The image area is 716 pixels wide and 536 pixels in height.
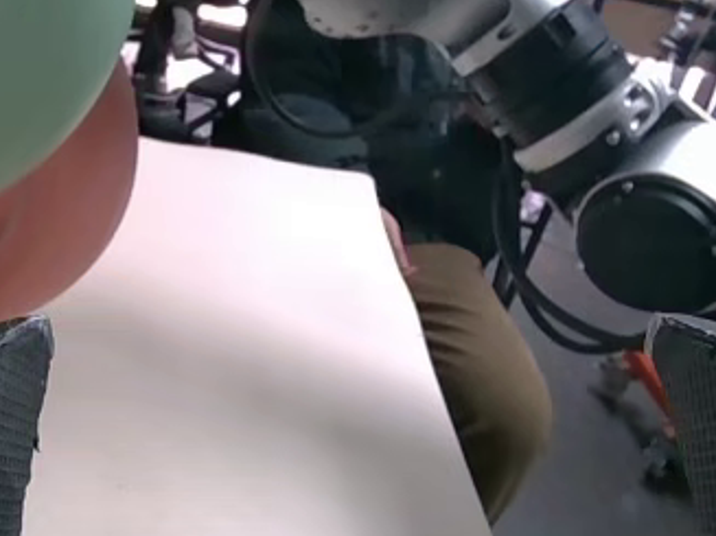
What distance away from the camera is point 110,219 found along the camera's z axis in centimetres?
35.2

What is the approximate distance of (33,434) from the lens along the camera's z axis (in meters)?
0.096

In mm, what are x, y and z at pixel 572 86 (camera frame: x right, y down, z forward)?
(88, -75, 368)

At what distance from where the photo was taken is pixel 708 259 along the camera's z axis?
0.360 m

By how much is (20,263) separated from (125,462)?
0.094m

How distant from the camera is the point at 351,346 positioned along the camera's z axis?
47.7 cm

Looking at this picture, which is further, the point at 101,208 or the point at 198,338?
the point at 198,338

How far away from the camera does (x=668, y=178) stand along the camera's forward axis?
359mm

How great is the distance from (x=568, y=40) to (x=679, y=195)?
0.254 feet

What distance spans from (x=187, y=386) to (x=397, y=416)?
104mm

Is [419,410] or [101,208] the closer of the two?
[101,208]

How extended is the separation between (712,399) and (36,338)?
0.074 meters

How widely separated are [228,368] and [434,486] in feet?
0.377

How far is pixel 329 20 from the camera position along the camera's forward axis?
345 mm

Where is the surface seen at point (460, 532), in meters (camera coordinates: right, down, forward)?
(0.043, 0.112, 0.368)

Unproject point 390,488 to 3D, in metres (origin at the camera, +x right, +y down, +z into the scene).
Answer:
(0.014, 0.097, 0.380)

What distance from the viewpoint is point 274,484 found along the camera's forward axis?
0.361 metres

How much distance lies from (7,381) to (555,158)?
0.328m

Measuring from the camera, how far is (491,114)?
0.393 metres

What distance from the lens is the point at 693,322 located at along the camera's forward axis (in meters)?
0.101

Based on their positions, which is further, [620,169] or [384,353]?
[384,353]
